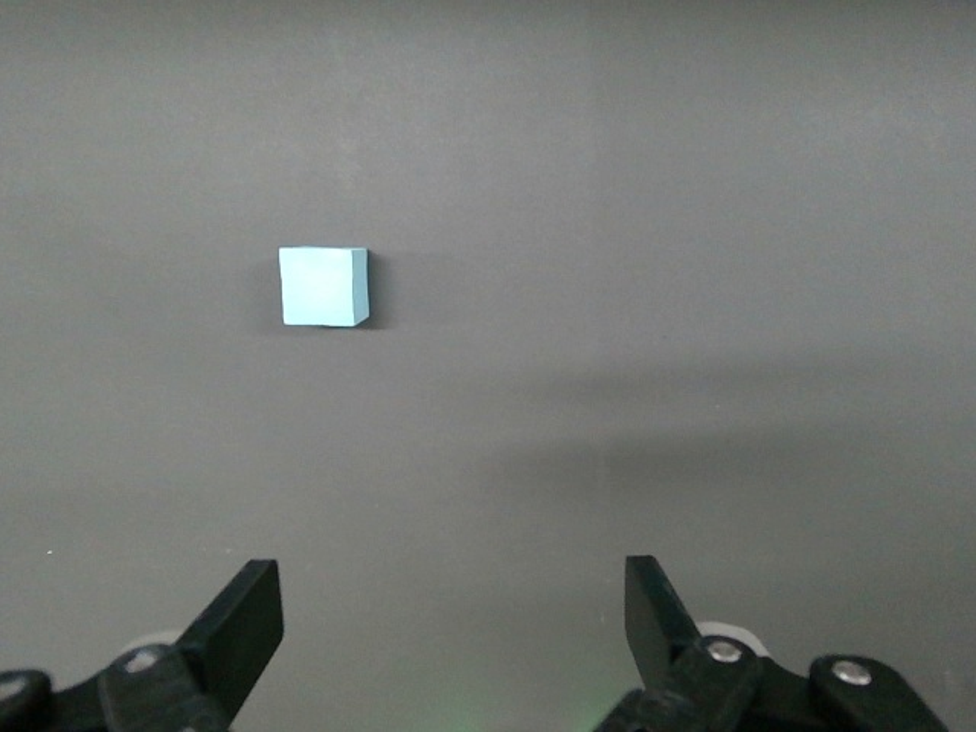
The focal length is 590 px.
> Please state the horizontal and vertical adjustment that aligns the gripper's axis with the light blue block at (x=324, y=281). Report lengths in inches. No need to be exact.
Left by 5 inches, up by 4 inches.
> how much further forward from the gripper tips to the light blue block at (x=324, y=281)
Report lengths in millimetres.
322 millimetres.
